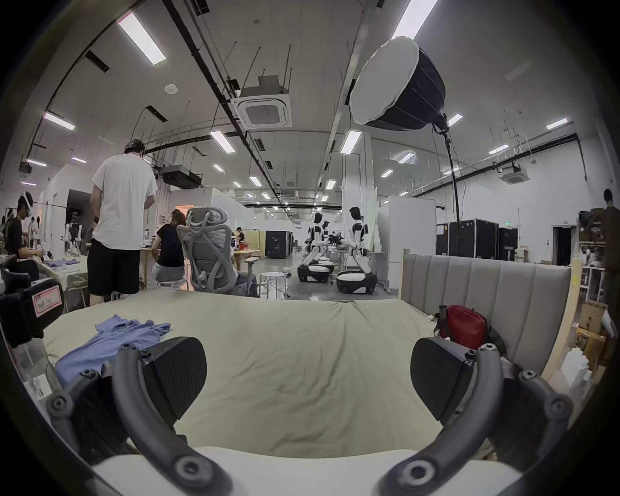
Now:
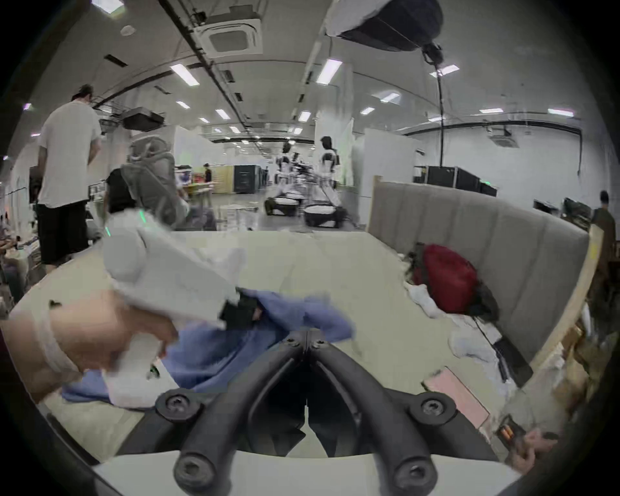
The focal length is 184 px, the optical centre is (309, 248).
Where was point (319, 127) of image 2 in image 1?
[346, 195]
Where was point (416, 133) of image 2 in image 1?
[434, 190]
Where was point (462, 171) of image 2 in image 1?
[481, 222]
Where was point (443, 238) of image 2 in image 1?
[462, 299]
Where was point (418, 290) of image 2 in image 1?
[445, 341]
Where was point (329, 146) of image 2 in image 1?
[358, 217]
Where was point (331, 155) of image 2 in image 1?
[360, 225]
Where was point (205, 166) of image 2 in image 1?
[238, 229]
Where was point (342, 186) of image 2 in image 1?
[371, 253]
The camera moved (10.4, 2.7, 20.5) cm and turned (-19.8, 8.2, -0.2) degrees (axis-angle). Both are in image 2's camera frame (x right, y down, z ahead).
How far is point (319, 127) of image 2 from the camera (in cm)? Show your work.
In image 1: (346, 195)
Lens distortion: too large to triangulate
Depth: about 508.6 cm
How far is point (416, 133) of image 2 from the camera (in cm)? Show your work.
In image 1: (434, 190)
Lens distortion: too large to triangulate
Depth: about 618.3 cm
